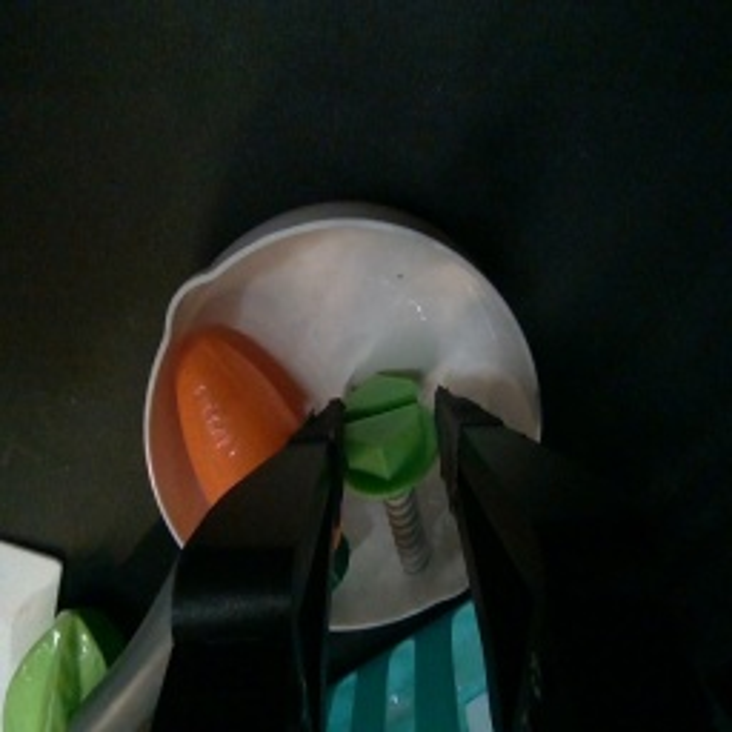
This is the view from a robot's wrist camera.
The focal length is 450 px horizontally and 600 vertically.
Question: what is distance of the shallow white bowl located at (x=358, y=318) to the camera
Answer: ~0.133 m

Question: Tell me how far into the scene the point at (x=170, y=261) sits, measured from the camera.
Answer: ~0.131 m

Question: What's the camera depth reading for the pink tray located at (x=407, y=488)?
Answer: No pink tray in this image

